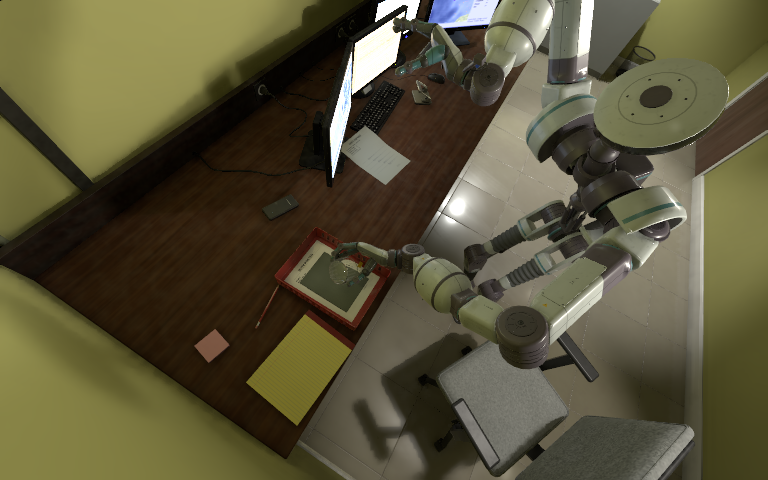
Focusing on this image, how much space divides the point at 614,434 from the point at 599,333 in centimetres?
124.7

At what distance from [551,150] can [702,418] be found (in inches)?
79.58

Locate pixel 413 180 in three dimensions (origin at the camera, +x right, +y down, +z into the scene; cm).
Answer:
(14.1, -28.5, 155.1)

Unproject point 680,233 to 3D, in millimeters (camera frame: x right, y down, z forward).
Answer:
(2500, -55, 2729)

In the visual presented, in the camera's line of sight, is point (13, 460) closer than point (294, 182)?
Yes

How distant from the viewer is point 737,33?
10.739 feet

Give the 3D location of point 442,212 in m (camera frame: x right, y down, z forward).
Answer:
(0.440, -0.207, 2.432)

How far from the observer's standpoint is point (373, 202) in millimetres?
1450

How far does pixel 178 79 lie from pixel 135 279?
0.761m

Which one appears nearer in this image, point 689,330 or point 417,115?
point 417,115

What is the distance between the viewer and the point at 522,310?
0.774 meters

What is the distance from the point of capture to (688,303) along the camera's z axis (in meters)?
2.386

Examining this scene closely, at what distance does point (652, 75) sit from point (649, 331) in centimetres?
212.9

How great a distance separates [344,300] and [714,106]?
1.120m

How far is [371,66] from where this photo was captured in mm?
1611

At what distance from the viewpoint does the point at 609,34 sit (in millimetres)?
3354

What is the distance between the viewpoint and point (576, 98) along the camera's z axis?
0.992 metres

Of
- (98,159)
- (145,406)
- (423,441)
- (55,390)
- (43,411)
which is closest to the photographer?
(43,411)

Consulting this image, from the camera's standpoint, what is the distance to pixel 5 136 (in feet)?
2.880

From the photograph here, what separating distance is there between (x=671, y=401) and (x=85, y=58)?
3.244m

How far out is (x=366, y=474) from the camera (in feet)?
5.186

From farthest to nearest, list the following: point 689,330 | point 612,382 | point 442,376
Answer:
1. point 689,330
2. point 612,382
3. point 442,376

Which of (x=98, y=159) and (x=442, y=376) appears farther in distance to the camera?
(x=442, y=376)
